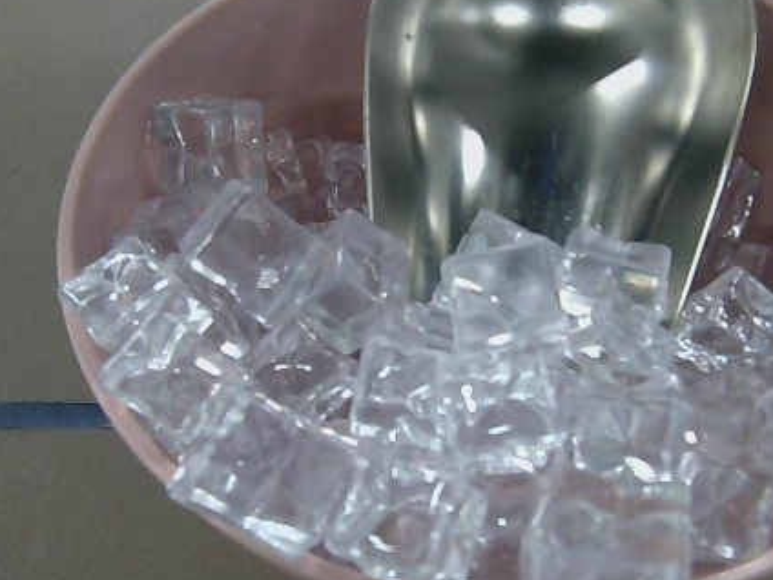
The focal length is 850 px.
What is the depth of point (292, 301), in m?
0.202
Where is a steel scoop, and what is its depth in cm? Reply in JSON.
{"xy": [562, 61], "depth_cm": 21.7}
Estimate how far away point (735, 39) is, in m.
0.217
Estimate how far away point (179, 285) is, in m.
0.193
